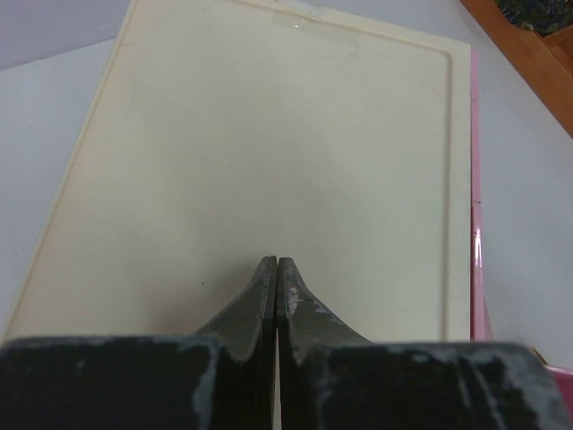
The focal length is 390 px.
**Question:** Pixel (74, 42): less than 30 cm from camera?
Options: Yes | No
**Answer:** No

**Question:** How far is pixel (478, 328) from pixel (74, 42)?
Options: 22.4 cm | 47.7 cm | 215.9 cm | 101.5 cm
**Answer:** 47.7 cm

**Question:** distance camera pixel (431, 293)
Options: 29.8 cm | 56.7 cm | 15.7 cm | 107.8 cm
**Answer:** 15.7 cm

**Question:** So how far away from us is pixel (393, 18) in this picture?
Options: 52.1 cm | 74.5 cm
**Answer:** 52.1 cm

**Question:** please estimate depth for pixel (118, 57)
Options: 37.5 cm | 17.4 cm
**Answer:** 17.4 cm

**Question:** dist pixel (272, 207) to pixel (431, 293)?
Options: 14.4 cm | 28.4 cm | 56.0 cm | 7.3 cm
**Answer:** 7.3 cm

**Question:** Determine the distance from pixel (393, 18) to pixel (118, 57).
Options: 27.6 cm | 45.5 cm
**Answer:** 45.5 cm

